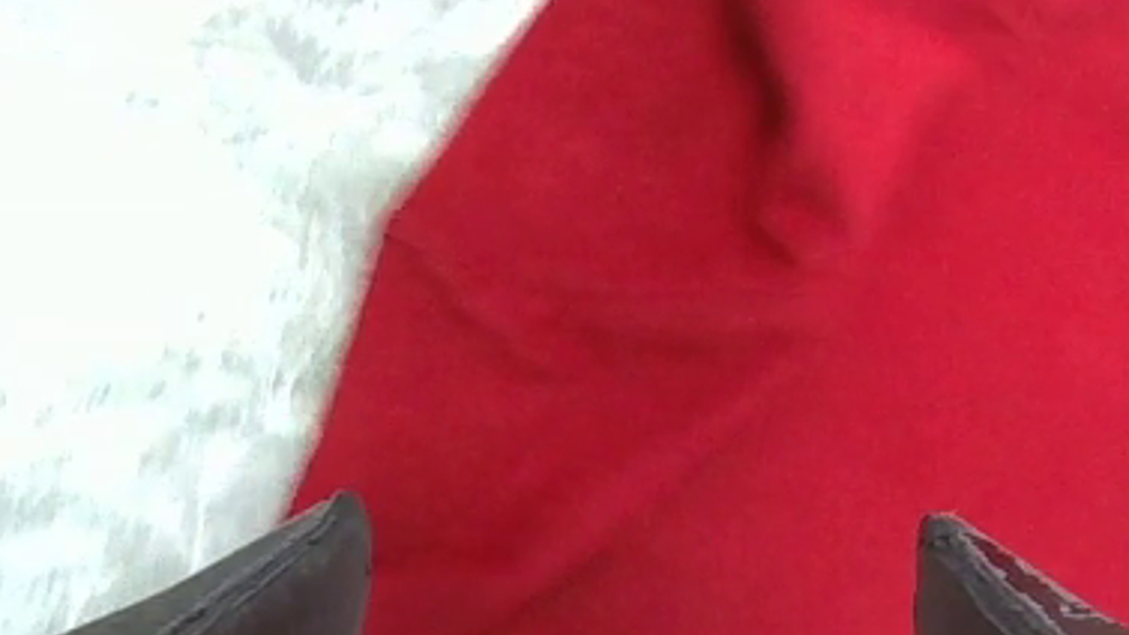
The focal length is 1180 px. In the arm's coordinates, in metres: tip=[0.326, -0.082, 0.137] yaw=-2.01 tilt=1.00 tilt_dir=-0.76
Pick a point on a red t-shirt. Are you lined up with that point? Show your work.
Red t-shirt: at (851, 217)
Spot straight below the gripper: (420, 494)
Gap right in the image ≈ 0.105 m
Gap up in the image ≈ 0.069 m
Image right, in the arm's axes = (cos(yaw), sin(yaw)) = (cos(-2.01), sin(-2.01)) = (-0.425, -0.905)
Image up, in the arm's axes = (-sin(yaw), cos(yaw)) = (0.905, -0.425)
Move = gap right × image right + gap up × image up = 0.105 × (-0.425, -0.905) + 0.069 × (0.905, -0.425) = (0.018, -0.124) m
Target = tip + move = (0.326, -0.082) + (0.018, -0.124) = (0.344, -0.206) m
Length of the move = √(0.018² + (-0.124)²) = 0.125 m
Lined up (within 0.02 m)? 0.125 ≥ 0.02, so no
